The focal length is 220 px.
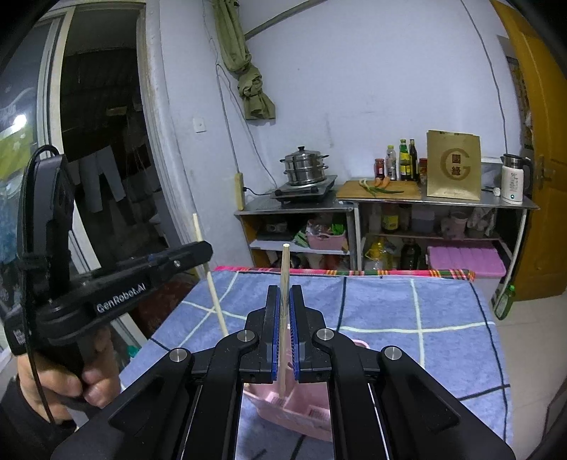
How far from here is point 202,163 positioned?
1.139 meters

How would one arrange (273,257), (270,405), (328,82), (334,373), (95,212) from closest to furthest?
(334,373)
(270,405)
(328,82)
(273,257)
(95,212)

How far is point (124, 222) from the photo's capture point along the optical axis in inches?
103.00

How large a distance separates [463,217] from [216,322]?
146.4 cm

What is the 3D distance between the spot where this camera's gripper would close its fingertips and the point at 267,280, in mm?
463

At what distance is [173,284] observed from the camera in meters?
1.979

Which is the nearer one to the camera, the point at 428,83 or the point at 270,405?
the point at 270,405

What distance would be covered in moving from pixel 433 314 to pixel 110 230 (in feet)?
11.190

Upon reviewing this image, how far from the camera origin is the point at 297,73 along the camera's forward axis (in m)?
1.228

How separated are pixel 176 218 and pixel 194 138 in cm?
48.4

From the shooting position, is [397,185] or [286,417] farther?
[397,185]

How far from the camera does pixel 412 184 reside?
1074mm

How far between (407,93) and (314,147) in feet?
2.564

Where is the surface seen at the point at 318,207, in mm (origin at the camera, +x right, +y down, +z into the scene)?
(188, -155, 1120)

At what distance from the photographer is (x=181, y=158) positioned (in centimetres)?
102.6

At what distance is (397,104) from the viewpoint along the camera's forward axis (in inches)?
41.46

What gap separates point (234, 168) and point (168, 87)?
2.260 feet

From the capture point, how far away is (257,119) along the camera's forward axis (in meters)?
1.462

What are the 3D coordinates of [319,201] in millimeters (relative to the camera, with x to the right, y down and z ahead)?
(205, -201, 1179)

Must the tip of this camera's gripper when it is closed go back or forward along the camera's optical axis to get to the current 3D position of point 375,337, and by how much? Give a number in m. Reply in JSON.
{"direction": "forward", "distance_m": 0.223}

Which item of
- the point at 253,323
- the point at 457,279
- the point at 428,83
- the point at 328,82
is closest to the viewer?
the point at 253,323

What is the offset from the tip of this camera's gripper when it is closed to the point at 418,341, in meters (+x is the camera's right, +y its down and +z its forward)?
(0.249, 0.155, 0.180)

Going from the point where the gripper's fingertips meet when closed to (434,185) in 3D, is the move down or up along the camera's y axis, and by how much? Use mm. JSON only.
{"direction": "up", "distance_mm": 287}

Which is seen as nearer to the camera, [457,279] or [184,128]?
[457,279]

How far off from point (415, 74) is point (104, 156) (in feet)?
10.108

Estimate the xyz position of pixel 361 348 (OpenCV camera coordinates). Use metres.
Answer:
(0.030, 0.042, 0.071)

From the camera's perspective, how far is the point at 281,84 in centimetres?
131.6
